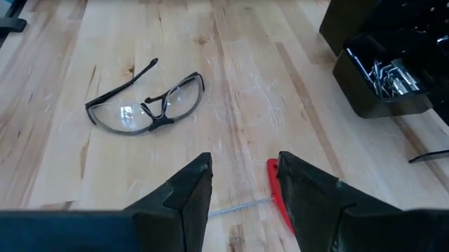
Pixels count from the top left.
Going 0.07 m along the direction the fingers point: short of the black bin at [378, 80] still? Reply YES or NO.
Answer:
YES
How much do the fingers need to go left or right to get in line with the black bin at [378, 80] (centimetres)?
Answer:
16.7 right
